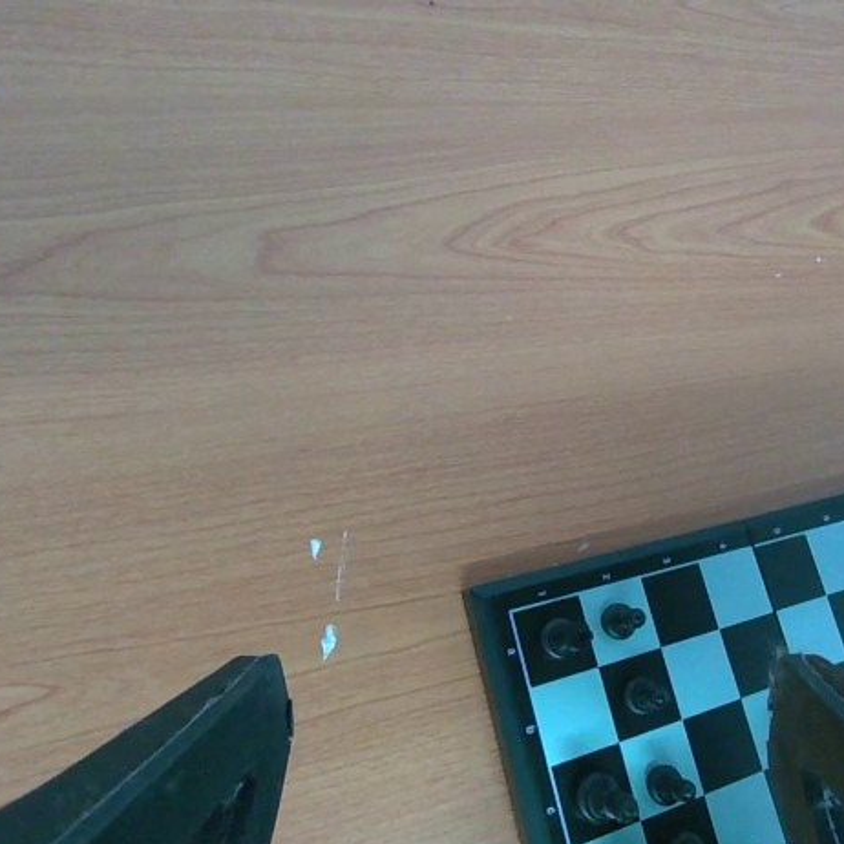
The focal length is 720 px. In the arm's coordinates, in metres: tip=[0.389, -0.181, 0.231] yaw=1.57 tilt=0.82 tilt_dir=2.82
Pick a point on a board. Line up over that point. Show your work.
Board: pixel (793, 580)
Spot straight below the gripper: (360, 694)
Error right in the picture ≈ 0.203 m
Error up in the picture ≈ 0.052 m
Picture right, in the arm's axes = (cos(yaw), sin(yaw)) = (cos(1.57), sin(1.57)) = (0.001, 1.000)
Picture up, in the arm's axes = (-sin(yaw), cos(yaw)) = (-1.000, 0.001)
Move = error right * picture right + error up * picture up = 0.203 * (0.001, 1.000) + 0.052 * (-1.000, 0.001) = (-0.052, 0.203) m
New position = tip + move = (0.389, -0.181) + (-0.052, 0.203) = (0.337, 0.022) m
Distance to move = sqrt((-0.052)^2 + 0.203^2) = 0.210 m
Lined up before the move (within 0.02 m)? 0.210 >= 0.02, so no
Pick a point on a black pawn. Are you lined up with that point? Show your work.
Black pawn: pixel (667, 786)
Spot straight below the gripper: (360, 694)
Error right in the picture ≈ 0.124 m
Error up in the picture ≈ -0.036 m
Picture right, in the arm's axes = (cos(yaw), sin(yaw)) = (cos(1.57), sin(1.57)) = (0.001, 1.000)
Picture up, in the arm's axes = (-sin(yaw), cos(yaw)) = (-1.000, 0.001)
Move = error right * picture right + error up * picture up = 0.124 * (0.001, 1.000) + (-0.036) * (-1.000, 0.001) = (0.036, 0.124) m
New position = tip + move = (0.389, -0.181) + (0.036, 0.124) = (0.425, -0.057) m
Distance to move = sqrt(0.036^2 + 0.124^2) = 0.129 m
Lined up (within 0.02 m)? 0.129 >= 0.02, so no
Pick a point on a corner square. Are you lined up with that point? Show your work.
Corner square: pixel (680, 601)
Spot straight below the gripper: (360, 694)
Error right in the picture ≈ 0.139 m
Error up in the picture ≈ 0.040 m
Picture right, in the arm's axes = (cos(yaw), sin(yaw)) = (cos(1.57), sin(1.57)) = (0.001, 1.000)
Picture up, in the arm's axes = (-sin(yaw), cos(yaw)) = (-1.000, 0.001)
Move = error right * picture right + error up * picture up = 0.139 * (0.001, 1.000) + 0.040 * (-1.000, 0.001) = (-0.040, 0.139) m
New position = tip + move = (0.389, -0.181) + (-0.040, 0.139) = (0.349, -0.042) m
Distance to move = sqrt((-0.040)^2 + 0.139^2) = 0.145 m
Lined up (within 0.02 m)? 0.145 >= 0.02, so no
